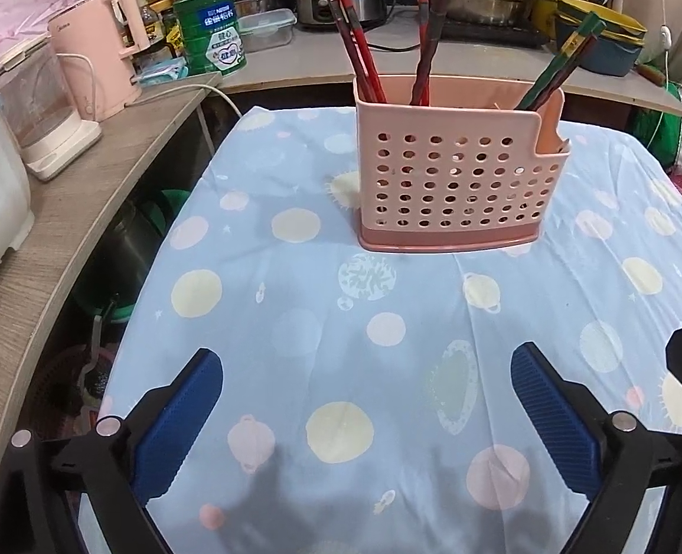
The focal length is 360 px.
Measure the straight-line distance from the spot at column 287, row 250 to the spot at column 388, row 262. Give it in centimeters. About 9.6 centimeters, straight-line.
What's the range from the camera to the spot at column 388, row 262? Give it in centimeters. Approximately 32.3 centimeters.
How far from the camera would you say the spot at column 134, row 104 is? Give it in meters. Around 0.543 meters.
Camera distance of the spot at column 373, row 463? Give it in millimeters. 223 millimeters or so.
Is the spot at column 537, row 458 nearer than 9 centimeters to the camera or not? nope
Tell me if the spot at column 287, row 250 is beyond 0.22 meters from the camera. yep
